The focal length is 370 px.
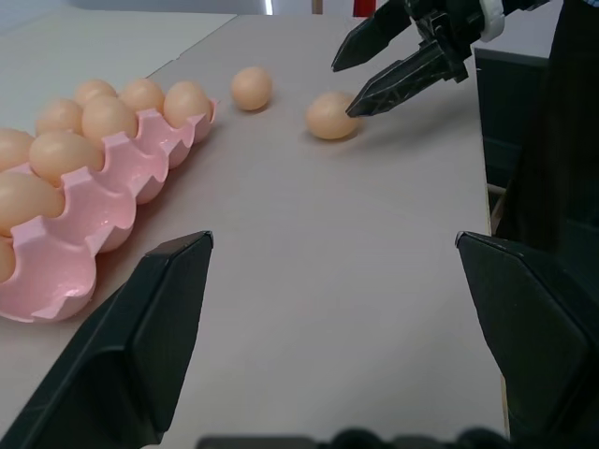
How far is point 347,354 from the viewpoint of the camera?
0.559 ft

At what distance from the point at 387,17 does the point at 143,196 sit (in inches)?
9.36

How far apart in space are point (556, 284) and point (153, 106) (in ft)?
1.021

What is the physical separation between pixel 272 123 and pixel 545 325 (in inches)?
12.02

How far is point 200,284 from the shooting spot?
0.093 metres

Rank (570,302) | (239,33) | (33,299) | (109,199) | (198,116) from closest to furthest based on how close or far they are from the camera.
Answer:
1. (570,302)
2. (33,299)
3. (109,199)
4. (198,116)
5. (239,33)

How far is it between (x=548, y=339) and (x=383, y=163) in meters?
0.232

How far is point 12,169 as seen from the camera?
241 millimetres

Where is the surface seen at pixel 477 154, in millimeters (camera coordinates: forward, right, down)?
(287, 140, -56)

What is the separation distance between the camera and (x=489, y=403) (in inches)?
5.85

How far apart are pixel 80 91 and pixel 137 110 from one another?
0.065 metres

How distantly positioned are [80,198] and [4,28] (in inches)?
25.12

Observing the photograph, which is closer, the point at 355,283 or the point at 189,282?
the point at 189,282

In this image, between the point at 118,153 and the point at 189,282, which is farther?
the point at 118,153

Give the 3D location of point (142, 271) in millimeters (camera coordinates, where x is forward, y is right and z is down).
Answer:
(73, -31, 9)

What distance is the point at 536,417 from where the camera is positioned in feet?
0.226

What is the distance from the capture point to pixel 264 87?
1.150 feet

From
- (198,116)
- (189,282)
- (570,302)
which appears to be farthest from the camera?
(198,116)

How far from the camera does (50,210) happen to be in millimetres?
215

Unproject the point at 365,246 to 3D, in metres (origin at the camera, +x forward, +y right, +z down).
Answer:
(0.223, 0.040, 0.012)

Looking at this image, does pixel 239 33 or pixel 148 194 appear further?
pixel 239 33

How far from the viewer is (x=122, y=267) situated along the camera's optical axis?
220 millimetres

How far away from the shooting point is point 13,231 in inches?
7.87
